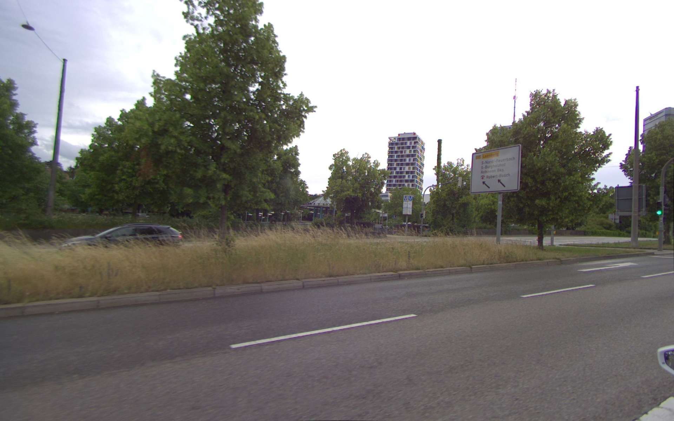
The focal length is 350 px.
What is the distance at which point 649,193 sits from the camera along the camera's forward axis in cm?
2721

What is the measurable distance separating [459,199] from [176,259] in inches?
1497

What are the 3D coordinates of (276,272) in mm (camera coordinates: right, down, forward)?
(-1564, 1414, 8539)

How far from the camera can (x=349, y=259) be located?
9.86 metres

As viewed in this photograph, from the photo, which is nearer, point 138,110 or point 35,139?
point 138,110

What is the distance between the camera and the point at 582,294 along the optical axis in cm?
713

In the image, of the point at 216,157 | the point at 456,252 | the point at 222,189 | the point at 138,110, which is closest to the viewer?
the point at 138,110

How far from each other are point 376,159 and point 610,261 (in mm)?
25408

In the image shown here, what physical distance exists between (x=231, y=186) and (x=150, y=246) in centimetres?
257

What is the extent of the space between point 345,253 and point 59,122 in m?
26.3

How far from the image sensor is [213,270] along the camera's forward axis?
8.18m

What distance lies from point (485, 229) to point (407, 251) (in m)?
39.5

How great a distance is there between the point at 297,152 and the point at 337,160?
20.6 feet

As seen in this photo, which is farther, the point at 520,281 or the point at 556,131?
the point at 556,131

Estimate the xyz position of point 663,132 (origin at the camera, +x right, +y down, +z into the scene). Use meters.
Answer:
(25.02, -6.03, 26.72)

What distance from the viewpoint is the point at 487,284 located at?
826 cm

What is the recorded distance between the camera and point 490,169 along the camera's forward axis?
14.7 m

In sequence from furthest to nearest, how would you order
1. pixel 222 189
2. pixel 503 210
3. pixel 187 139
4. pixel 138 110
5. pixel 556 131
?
pixel 503 210, pixel 556 131, pixel 222 189, pixel 187 139, pixel 138 110

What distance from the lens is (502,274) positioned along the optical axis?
10.1m

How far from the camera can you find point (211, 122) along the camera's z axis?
31.8ft

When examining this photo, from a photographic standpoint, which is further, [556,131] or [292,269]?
[556,131]

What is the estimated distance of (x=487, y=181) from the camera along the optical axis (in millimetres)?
14841

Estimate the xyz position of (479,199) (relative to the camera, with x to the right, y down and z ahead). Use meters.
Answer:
(19.60, -1.89, 48.51)
